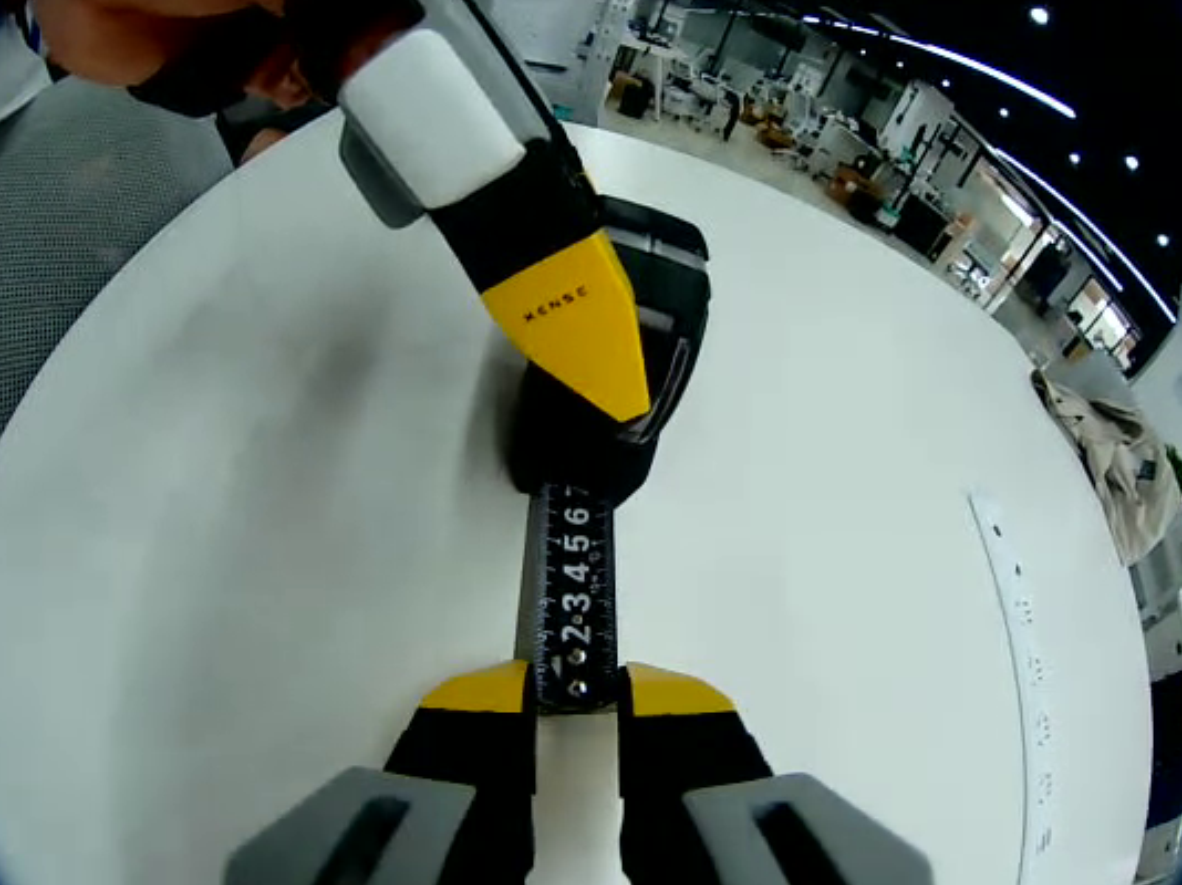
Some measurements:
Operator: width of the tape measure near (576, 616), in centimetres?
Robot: 2.1 cm
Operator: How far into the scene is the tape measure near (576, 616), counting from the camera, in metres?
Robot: 0.119 m
